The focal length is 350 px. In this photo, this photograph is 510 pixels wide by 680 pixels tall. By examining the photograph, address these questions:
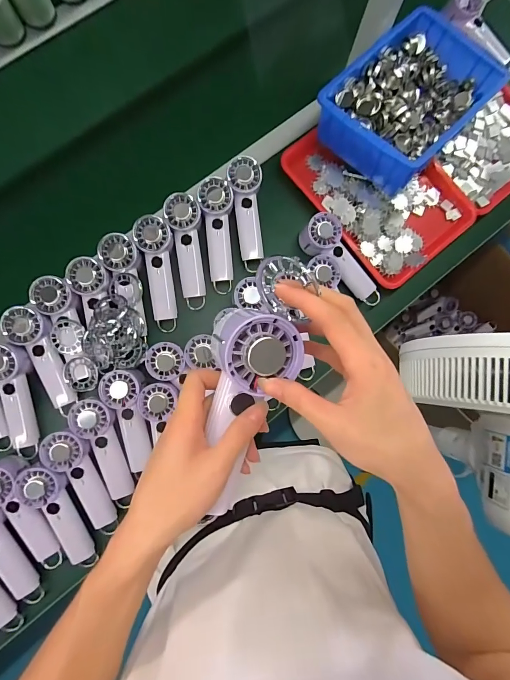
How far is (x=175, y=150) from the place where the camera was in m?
0.751

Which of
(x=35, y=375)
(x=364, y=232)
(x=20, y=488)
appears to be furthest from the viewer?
(x=364, y=232)

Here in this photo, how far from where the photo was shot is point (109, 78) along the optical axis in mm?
853

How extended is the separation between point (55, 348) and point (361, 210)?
597mm

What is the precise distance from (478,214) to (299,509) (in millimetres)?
667

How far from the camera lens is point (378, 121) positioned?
622 mm

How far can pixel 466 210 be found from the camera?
706mm

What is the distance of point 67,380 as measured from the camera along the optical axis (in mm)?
605

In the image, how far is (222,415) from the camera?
0.284m

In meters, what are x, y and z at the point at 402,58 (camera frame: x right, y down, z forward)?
(0.269, -0.511, 0.661)

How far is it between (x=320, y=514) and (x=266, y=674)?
159 millimetres

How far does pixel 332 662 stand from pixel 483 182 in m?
0.835

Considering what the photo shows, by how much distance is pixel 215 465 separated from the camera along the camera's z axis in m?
0.241

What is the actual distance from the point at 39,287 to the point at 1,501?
0.342m

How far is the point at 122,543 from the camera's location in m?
0.244

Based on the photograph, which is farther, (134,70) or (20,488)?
(134,70)

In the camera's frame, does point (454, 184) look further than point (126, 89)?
No

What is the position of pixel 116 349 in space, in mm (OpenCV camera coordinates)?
(-229, 16, 590)

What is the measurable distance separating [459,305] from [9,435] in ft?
4.724

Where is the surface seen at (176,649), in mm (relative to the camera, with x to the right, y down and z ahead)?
(-56, 223, 246)

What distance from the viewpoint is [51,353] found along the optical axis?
601mm

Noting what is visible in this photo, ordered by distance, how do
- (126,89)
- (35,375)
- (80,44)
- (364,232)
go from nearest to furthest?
(35,375) < (364,232) < (80,44) < (126,89)

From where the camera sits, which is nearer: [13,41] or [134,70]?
[13,41]
